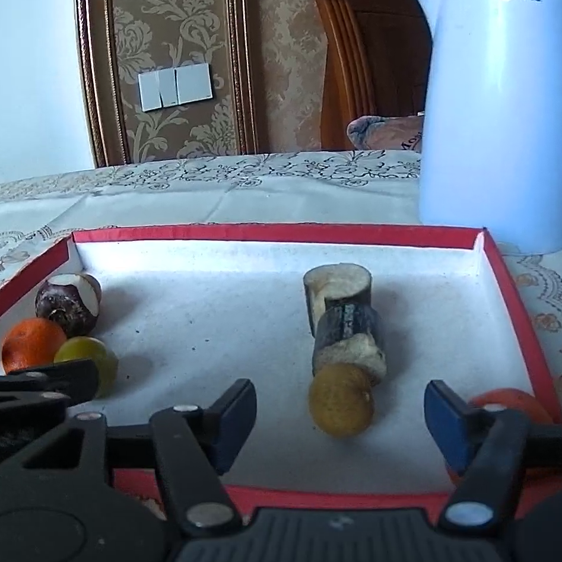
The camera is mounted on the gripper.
If a cursor moved straight across the picture from right to left, would it pass the white electric kettle before the small yellow-brown fruit located at 338,399? Yes.
To tow the white electric kettle over to the small yellow-brown fruit located at 338,399, which way should the robot drag it, left or right? Left.
If one were laid flat on top of the other, which could completely hide the other from above, the white electric kettle or the small yellow-brown fruit located at 338,399? The white electric kettle.
Sorting objects by depth in ascending order, with depth measured from the camera, which comes last, the small yellow-brown fruit located at 338,399 or the white electric kettle? The white electric kettle.
Suppose a person claims the white electric kettle is farther from the lens than the small yellow-brown fruit located at 338,399. Is that person right or wrong? Right.
Taking image rows numbered from the bottom, is the row of the white electric kettle minus the row of the orange located at 31,345 positive or negative? Positive.
